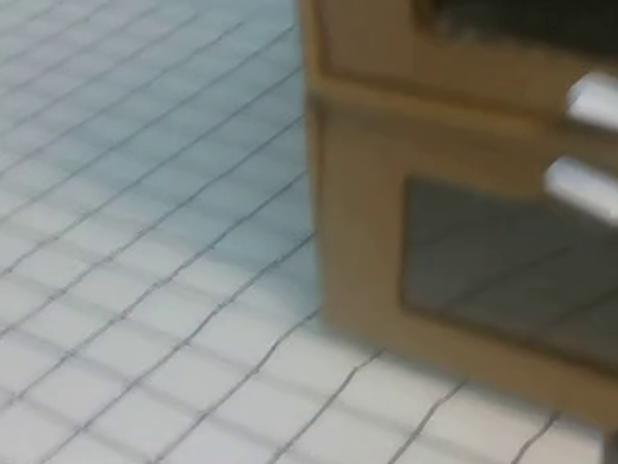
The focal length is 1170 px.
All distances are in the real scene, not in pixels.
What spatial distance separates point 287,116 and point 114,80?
16.5 cm

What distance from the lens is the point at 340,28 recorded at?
47.7 cm

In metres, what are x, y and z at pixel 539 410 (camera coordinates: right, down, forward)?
(0.104, 0.081, 0.539)

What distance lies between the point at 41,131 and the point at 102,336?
26.8cm

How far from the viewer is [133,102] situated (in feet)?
2.85

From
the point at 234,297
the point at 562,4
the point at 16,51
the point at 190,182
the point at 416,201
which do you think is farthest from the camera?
the point at 16,51

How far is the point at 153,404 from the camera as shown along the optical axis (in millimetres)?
577

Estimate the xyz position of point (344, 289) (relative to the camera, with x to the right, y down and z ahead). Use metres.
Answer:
(0.017, 0.028, 0.572)

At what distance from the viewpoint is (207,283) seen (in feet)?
2.17

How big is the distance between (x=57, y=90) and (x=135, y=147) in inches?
5.13

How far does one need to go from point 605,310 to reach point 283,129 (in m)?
0.36

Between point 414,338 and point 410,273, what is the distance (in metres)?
0.04

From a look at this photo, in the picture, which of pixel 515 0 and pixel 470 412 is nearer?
pixel 515 0

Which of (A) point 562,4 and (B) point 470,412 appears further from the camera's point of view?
(B) point 470,412

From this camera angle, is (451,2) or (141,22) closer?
(451,2)

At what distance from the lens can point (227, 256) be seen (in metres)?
0.68

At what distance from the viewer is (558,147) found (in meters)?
0.45

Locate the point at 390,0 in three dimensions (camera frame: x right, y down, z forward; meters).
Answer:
(0.031, -0.088, 0.455)

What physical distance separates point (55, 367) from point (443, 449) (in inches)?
8.37

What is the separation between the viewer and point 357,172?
519 mm

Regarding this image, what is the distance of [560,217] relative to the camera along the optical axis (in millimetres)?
471

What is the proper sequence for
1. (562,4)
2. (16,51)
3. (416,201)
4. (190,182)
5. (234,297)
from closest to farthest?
(562,4), (416,201), (234,297), (190,182), (16,51)

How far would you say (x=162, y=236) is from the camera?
0.71 meters
